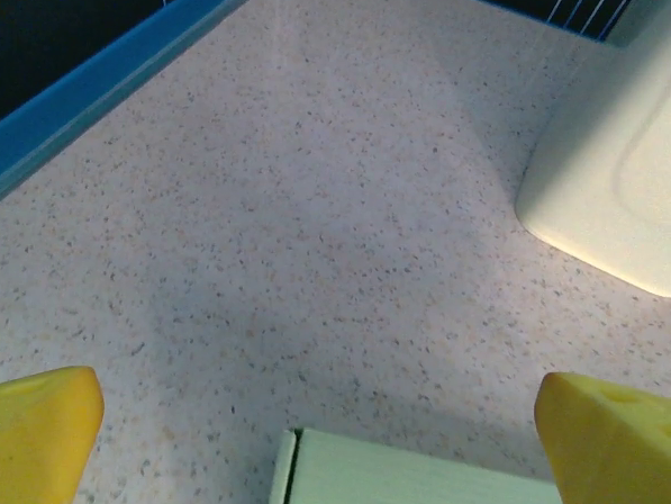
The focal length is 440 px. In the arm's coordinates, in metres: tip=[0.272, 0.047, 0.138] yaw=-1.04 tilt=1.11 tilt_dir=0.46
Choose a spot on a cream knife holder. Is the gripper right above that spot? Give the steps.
Cream knife holder: pixel (615, 190)
Where the gripper would land: (287, 462)
Offset right in the picture ≈ 0.171 m
Offset up in the picture ≈ 0.133 m
Picture right, in the arm's axes = (cos(yaw), sin(yaw)) = (cos(-1.04), sin(-1.04)) = (0.506, -0.862)
Picture up, in the arm's axes = (-sin(yaw), cos(yaw)) = (0.862, 0.506)
Move = offset right × picture right + offset up × picture up = 0.171 × (0.506, -0.862) + 0.133 × (0.862, 0.506) = (0.201, -0.080) m
Goal = tip + move = (0.272, 0.047) + (0.201, -0.080) = (0.473, -0.033) m
Distance to move = √(0.201² + (-0.080)²) = 0.216 m
Lined up (within 0.02 m)? 0.216 ≥ 0.02, so no
